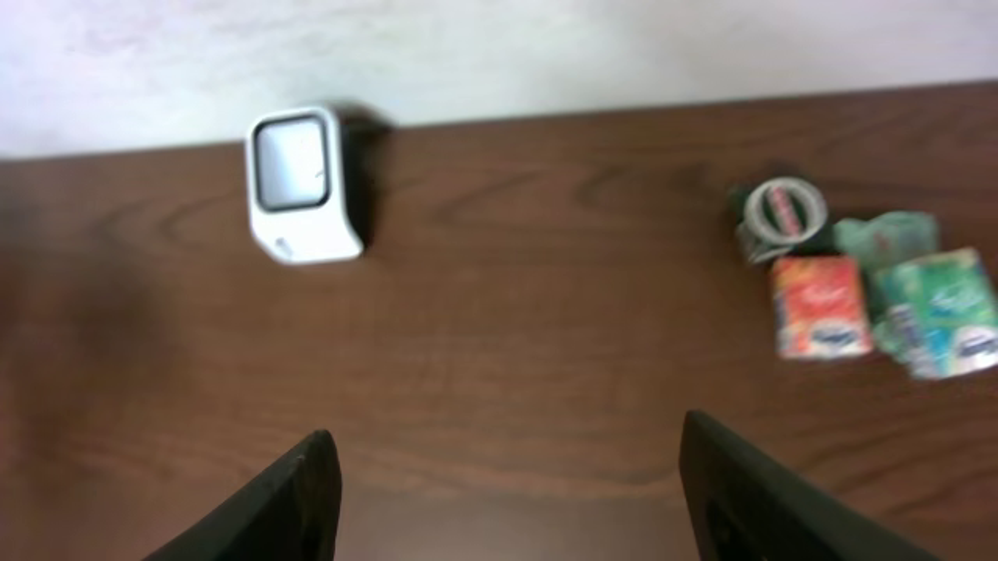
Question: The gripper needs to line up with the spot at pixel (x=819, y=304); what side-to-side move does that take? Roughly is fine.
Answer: Right 0.24 m

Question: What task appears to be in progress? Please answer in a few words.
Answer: Possibly picking up tabletop objects

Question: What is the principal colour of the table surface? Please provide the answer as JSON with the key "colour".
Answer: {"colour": "brown"}

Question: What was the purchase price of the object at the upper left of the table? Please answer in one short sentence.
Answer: The price cannot be determined from the photograph.

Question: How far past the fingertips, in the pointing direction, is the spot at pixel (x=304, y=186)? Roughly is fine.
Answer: 0.36 m

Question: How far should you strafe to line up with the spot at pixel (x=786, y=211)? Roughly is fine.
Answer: Right 0.23 m

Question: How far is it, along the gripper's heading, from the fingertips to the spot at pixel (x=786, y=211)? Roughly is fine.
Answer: 0.32 m

